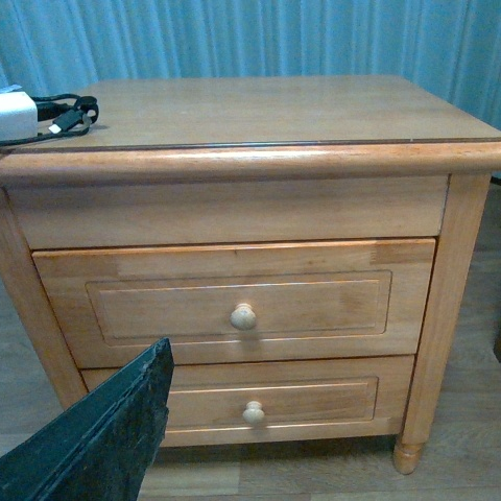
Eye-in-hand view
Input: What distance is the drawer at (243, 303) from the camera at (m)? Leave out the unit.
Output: 0.411
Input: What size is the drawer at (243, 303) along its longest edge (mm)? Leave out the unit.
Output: 370
